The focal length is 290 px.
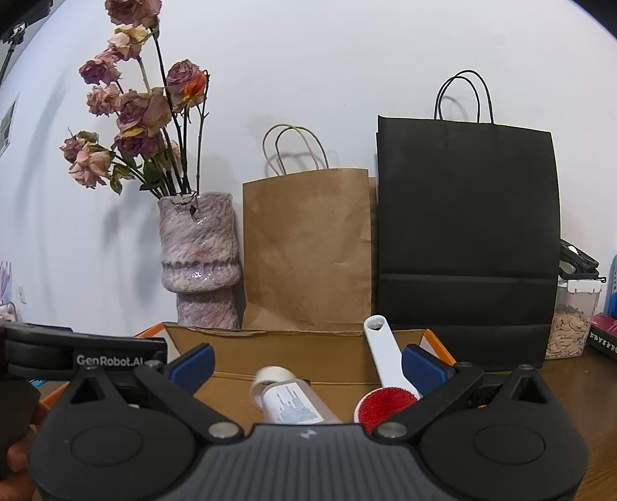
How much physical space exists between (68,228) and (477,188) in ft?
3.35

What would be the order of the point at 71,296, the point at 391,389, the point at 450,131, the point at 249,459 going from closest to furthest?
the point at 249,459, the point at 391,389, the point at 450,131, the point at 71,296

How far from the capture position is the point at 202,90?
0.24 m

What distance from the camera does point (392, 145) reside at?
1.024ft

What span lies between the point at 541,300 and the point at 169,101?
0.55 metres

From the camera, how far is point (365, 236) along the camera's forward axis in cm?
38.3

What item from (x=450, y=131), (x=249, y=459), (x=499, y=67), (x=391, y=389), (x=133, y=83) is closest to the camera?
(x=249, y=459)

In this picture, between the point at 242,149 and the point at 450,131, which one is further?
the point at 242,149

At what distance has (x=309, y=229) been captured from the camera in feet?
1.30

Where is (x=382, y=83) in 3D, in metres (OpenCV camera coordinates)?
(0.120, -0.323, 0.382)

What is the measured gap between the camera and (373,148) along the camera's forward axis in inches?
16.23

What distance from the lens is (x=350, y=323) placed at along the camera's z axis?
1.264 feet

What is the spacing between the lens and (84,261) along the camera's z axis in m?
0.64

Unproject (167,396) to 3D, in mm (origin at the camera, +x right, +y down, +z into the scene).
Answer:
(-39, 32, 67)

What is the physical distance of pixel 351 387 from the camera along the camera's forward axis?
31.6 cm

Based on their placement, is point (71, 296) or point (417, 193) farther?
point (71, 296)

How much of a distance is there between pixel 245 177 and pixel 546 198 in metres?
0.47

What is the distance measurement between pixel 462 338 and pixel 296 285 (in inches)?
9.40

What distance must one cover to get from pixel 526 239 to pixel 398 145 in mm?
199

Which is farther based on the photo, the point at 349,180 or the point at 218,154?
the point at 218,154

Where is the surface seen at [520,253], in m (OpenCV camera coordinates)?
(0.262, -0.031, 0.285)

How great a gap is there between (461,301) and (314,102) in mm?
384

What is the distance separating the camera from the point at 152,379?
0.244ft
